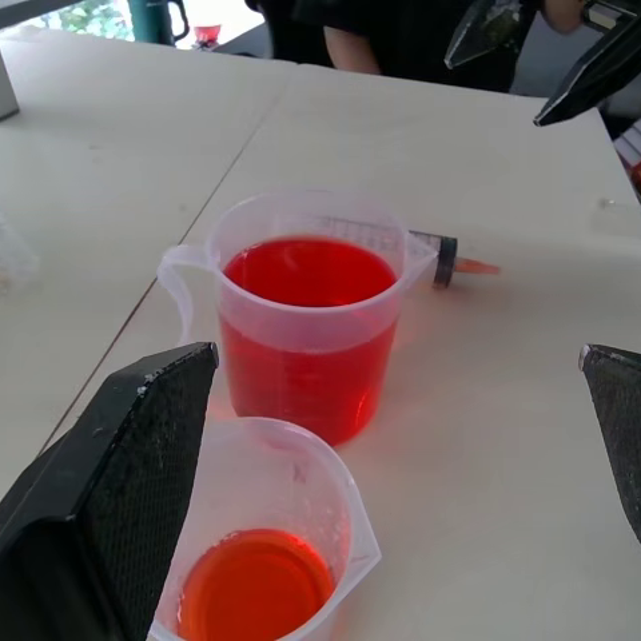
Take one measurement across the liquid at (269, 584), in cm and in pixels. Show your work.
Actual span ≈ 5.9 cm
Edge pixels: (183, 584), (333, 584)
Span in the image = 333 - 183 = 150 px
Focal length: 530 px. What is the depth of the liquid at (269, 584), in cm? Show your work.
Depth = focal length × actual span / span in the image = 530 × 5.9 / 150 = 20.8 cm
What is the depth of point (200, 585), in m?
0.205
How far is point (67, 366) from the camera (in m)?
0.297
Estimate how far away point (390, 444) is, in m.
0.281
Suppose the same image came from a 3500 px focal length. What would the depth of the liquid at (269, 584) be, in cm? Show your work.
Depth = focal length × actual span / span in the image = 3500 × 5.9 / 150 = 137.7 cm
